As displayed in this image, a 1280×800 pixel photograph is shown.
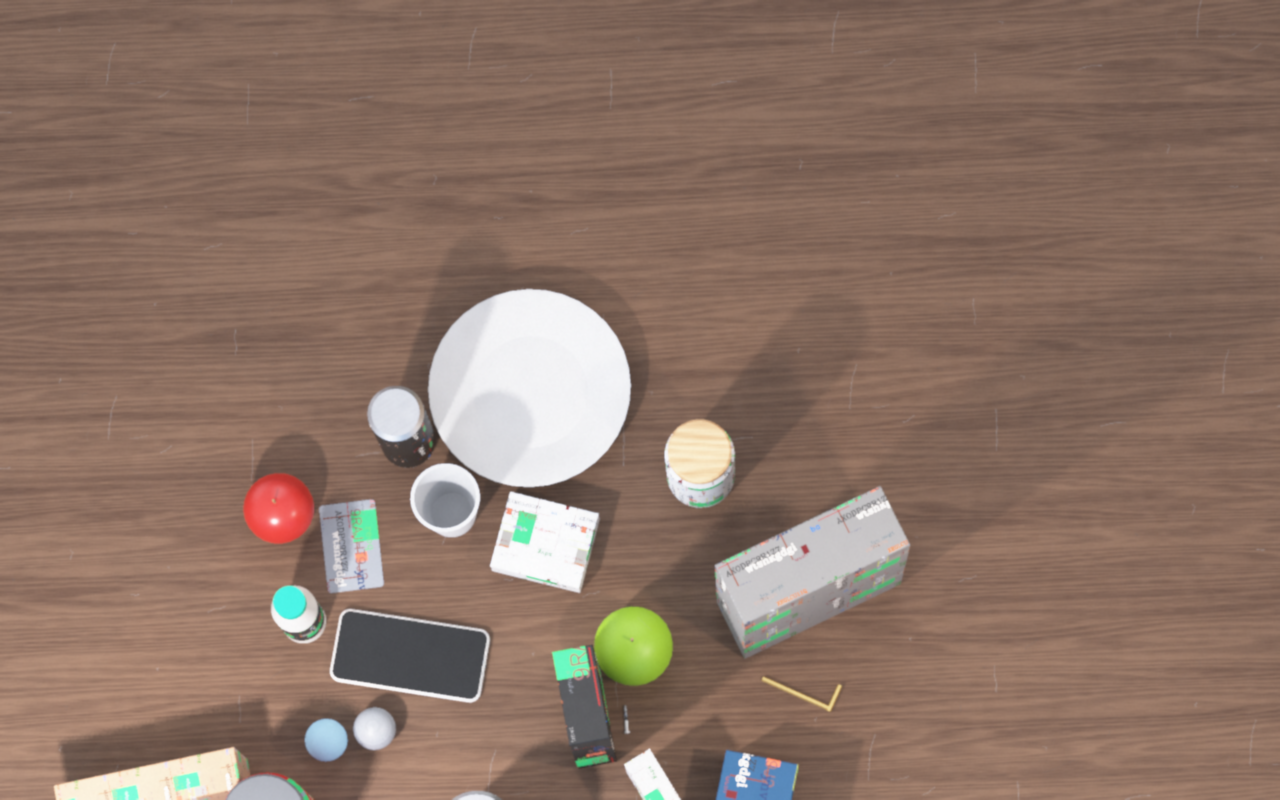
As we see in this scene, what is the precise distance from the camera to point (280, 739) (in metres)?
3.439

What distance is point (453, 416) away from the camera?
3.488 meters

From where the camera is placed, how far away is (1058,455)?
347.7 cm

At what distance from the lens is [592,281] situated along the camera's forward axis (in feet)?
11.574

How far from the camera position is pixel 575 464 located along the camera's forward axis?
346.9 centimetres

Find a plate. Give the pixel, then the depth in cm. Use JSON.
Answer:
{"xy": [529, 388], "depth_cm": 350.2}

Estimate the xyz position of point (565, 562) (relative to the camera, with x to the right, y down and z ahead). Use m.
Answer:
(-0.071, 0.155, 3.439)

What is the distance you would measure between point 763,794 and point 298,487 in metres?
0.531

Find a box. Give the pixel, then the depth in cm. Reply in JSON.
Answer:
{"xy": [811, 572], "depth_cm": 324.3}

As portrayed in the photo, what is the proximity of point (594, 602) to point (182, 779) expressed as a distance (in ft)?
1.405

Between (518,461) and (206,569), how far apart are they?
318mm

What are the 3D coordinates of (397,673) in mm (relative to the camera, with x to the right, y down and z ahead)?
(-231, 261, 3441)

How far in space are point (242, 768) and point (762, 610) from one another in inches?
20.72

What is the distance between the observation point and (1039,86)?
3557mm

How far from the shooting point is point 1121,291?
3.510 meters

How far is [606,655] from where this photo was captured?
133.41 inches
